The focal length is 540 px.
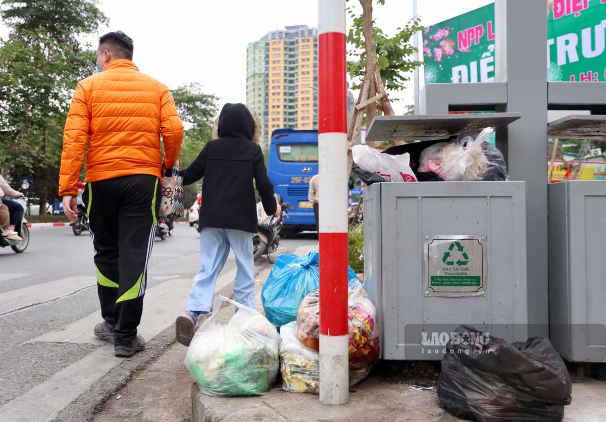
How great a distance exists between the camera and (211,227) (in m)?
3.75

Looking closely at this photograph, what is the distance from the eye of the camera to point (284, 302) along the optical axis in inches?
137

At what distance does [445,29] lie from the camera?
464 inches

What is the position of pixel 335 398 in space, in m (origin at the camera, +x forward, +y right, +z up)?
(2.40, 0.15, -0.84)

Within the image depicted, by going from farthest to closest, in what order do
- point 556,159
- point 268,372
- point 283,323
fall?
point 556,159 > point 283,323 > point 268,372

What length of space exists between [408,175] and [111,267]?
2150mm

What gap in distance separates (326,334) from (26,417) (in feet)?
4.99

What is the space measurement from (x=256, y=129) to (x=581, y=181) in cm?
233

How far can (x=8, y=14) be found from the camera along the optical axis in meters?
27.4

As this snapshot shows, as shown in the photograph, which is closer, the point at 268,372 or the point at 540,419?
the point at 540,419

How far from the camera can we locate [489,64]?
10922 mm

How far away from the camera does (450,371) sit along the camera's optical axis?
2.38 metres

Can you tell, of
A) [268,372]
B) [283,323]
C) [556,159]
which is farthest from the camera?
[556,159]

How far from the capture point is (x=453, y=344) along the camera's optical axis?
2.51m

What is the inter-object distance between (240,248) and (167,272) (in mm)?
4419

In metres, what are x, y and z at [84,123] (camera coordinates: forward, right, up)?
(3.49, -1.42, 0.57)

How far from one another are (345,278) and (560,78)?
373 inches

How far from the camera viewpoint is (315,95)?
16438 mm

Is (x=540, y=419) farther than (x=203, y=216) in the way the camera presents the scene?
No

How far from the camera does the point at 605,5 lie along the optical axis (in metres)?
9.36

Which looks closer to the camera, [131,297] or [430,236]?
[430,236]

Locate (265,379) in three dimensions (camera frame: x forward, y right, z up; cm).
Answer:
(264, -18, -83)

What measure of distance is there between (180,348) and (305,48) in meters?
37.3
